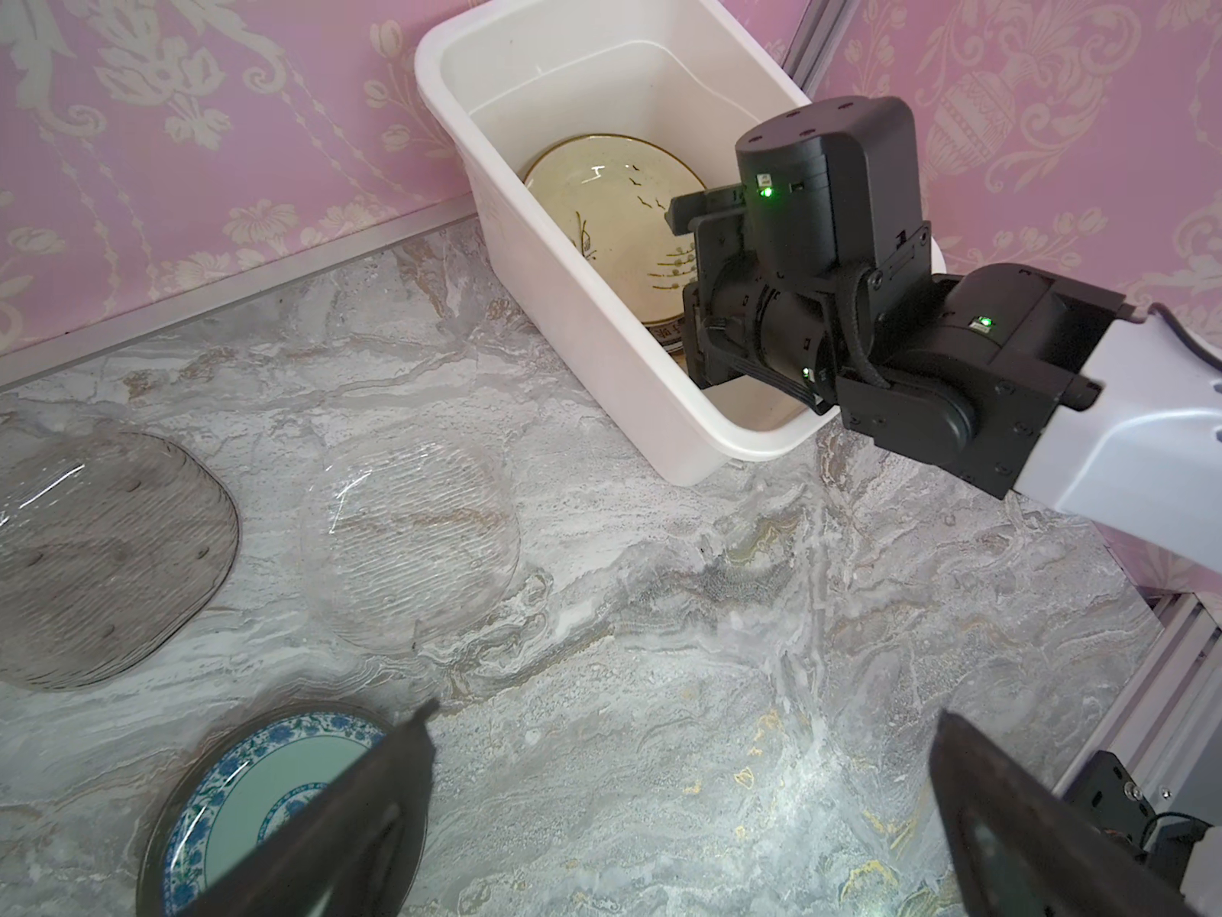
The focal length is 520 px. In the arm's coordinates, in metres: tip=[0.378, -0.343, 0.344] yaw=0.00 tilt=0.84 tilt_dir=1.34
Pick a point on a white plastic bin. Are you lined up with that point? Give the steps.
White plastic bin: pixel (531, 71)
Going straight down, the gripper lands at: (570, 671)
Error right in the image: about -0.061 m
Error up in the image: about 0.388 m
Image right, in the arm's axes = (cos(yaw), sin(yaw)) = (cos(0.00), sin(0.00)) = (1.000, 0.000)
Image up, in the arm's axes = (-sin(yaw), cos(yaw)) = (0.000, 1.000)
Move = error right * image right + error up * image up = -0.061 * (1.000, 0.000) + 0.388 * (0.000, 1.000) = (-0.061, 0.388) m
New position = tip + move = (0.378, -0.343) + (-0.061, 0.388) = (0.317, 0.045) m
Distance to move = sqrt((-0.061)^2 + 0.388^2) = 0.393 m
Lined up (within 0.02 m)? 0.393 >= 0.02, so no
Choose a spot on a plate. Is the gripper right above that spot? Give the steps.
Plate: pixel (287, 753)
Going straight down, the gripper lands at: (570, 671)
Error right in the image: about -0.179 m
Error up in the image: about -0.044 m
Image right, in the arm's axes = (cos(yaw), sin(yaw)) = (cos(0.00), sin(0.00)) = (1.000, 0.000)
Image up, in the arm's axes = (-sin(yaw), cos(yaw)) = (0.000, 1.000)
Move = error right * image right + error up * image up = -0.179 * (1.000, 0.000) + (-0.044) * (0.000, 1.000) = (-0.179, -0.044) m
New position = tip + move = (0.378, -0.343) + (-0.179, -0.044) = (0.199, -0.387) m
Distance to move = sqrt((-0.179)^2 + (-0.044)^2) = 0.184 m
Lined up (within 0.02 m)? 0.184 >= 0.02, so no
